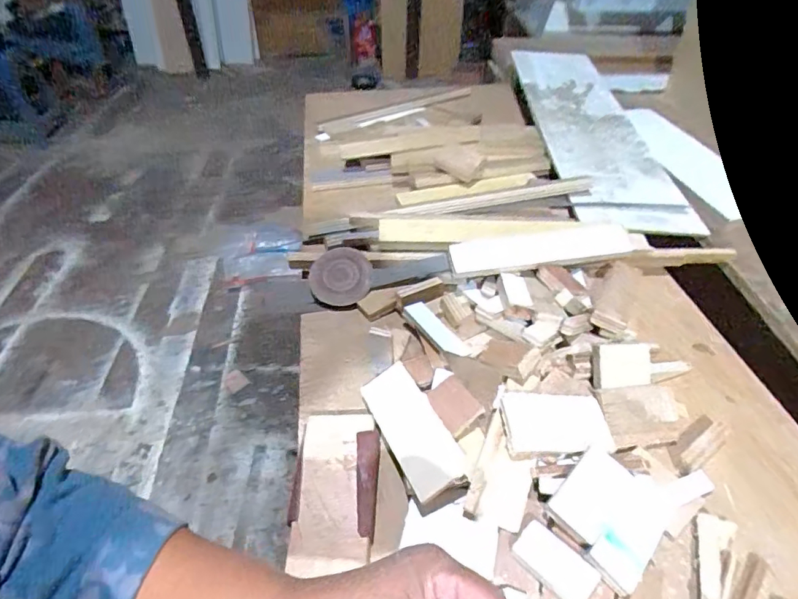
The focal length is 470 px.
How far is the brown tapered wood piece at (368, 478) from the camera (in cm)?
45.3
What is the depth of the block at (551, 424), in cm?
47.1
